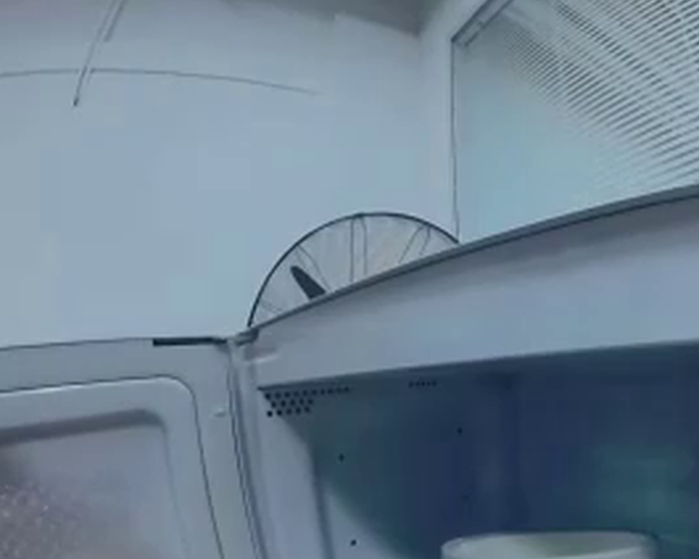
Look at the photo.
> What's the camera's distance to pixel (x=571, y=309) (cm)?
8.7 centimeters
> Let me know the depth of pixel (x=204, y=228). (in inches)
59.4 inches
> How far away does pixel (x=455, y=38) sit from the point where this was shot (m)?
1.645 meters
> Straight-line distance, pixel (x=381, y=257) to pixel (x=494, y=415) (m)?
0.798 meters
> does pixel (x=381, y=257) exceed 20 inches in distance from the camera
Yep
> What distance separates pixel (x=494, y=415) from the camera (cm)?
36.1 centimeters
